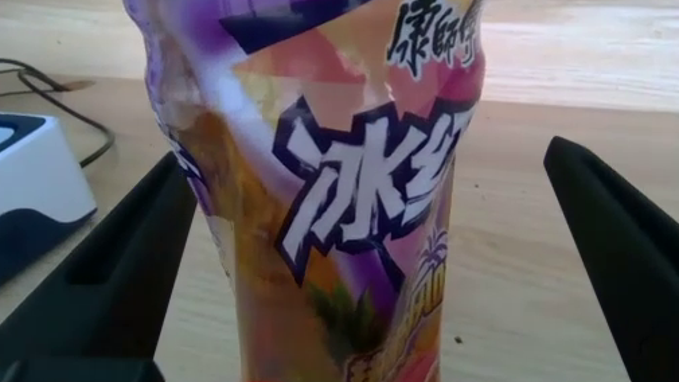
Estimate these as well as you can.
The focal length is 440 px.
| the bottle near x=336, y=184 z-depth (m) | 0.067 |
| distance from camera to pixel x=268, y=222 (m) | 0.075 |
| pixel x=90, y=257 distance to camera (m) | 0.084 |
